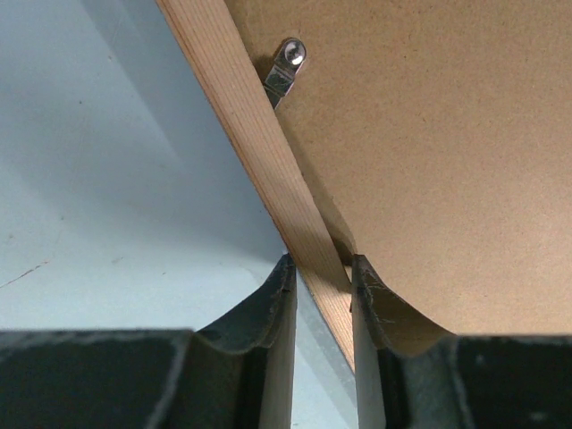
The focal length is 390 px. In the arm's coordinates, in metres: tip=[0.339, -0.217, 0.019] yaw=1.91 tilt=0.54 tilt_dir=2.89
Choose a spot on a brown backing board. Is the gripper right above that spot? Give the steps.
Brown backing board: pixel (504, 179)
Spot straight below the gripper: (327, 264)
Error right in the image ≈ 0.080 m
Error up in the image ≈ 0.025 m
Image right, in the arm's axes = (cos(yaw), sin(yaw)) = (cos(1.91), sin(1.91)) = (-0.333, 0.943)
Image up, in the arm's axes = (-sin(yaw), cos(yaw)) = (-0.943, -0.333)
Move = error right × image right + error up × image up = 0.080 × (-0.333, 0.943) + 0.025 × (-0.943, -0.333) = (-0.050, 0.067) m
Goal = tip + move = (0.339, -0.217) + (-0.050, 0.067) = (0.289, -0.150) m
Length of the move = √((-0.050)² + 0.067²) = 0.084 m
Lined up (within 0.02 m)? 0.084 ≥ 0.02, so no
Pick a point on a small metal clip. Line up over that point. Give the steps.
Small metal clip: pixel (282, 70)
Spot straight below the gripper: (327, 264)
Error right in the image ≈ -0.013 m
Error up in the image ≈ 0.070 m
Image right, in the arm's axes = (cos(yaw), sin(yaw)) = (cos(1.91), sin(1.91)) = (-0.333, 0.943)
Image up, in the arm's axes = (-sin(yaw), cos(yaw)) = (-0.943, -0.333)
Move = error right × image right + error up × image up = -0.013 × (-0.333, 0.943) + 0.070 × (-0.943, -0.333) = (-0.062, -0.036) m
Goal = tip + move = (0.339, -0.217) + (-0.062, -0.036) = (0.277, -0.253) m
Length of the move = √((-0.062)² + (-0.036)²) = 0.072 m
Already lined up (within 0.02 m)? 0.072 ≥ 0.02, so no
